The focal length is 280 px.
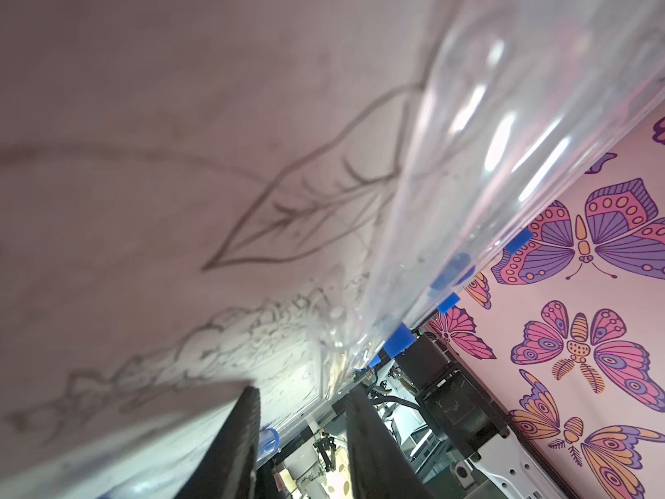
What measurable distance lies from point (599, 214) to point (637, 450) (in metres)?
0.41

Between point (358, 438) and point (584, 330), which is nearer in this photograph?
point (358, 438)

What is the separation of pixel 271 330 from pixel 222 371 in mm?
15

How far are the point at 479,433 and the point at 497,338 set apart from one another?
14.27 inches

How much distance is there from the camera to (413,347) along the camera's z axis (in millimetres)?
441

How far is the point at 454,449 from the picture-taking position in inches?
15.63

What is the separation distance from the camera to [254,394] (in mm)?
86

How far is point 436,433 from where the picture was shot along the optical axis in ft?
1.31

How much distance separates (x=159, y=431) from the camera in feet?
0.22

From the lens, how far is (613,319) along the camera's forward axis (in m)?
0.53

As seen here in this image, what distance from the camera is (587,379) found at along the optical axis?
586 mm

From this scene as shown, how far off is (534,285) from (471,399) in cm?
32.4

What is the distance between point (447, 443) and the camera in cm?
44.3

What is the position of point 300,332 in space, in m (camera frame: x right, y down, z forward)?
(-0.010, 0.024, 0.085)

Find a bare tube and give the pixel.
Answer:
(481, 150)

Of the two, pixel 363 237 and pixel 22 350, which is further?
pixel 363 237

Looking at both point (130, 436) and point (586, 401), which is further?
point (586, 401)

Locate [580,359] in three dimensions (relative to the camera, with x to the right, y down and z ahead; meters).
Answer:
(0.463, 0.194, 0.584)
